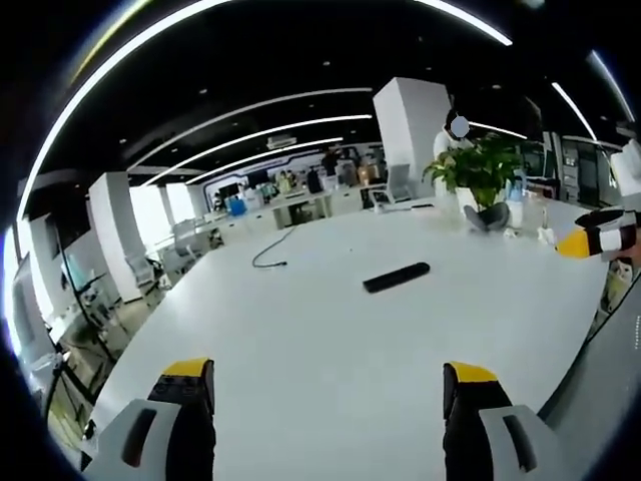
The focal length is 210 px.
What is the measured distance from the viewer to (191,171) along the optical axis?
454.9cm

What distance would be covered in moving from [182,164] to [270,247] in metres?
5.445

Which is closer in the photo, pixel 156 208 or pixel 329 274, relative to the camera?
pixel 329 274

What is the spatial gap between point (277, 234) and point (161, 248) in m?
2.788

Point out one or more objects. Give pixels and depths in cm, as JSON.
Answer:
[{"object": "white worktop", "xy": [300, 332], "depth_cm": 34.1}]

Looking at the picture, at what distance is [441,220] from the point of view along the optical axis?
73.7 centimetres

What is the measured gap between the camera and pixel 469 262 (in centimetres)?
42.0

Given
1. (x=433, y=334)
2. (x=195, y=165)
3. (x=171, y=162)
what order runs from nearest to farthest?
(x=433, y=334) → (x=171, y=162) → (x=195, y=165)

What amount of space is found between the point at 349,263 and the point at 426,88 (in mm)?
3509

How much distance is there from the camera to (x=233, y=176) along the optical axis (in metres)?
4.965

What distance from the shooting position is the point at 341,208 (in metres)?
2.895

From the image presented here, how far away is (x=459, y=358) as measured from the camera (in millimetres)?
213

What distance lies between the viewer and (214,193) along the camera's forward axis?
4.846 m

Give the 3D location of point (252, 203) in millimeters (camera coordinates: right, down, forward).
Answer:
(-1308, -895, 3262)

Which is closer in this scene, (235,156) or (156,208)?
(156,208)

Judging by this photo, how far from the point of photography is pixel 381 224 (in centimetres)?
84.1

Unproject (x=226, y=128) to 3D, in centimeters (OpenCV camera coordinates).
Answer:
(-222.3, -273.6, 346.8)

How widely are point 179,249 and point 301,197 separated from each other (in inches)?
79.05
